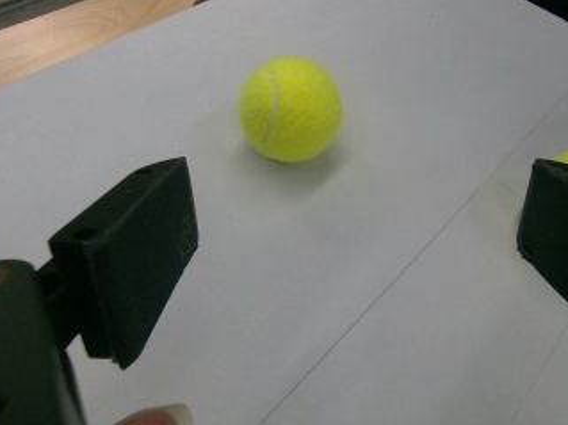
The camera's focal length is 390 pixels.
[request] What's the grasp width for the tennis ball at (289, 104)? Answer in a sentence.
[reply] The tennis ball at (289, 104) has a width of 6.2 cm.
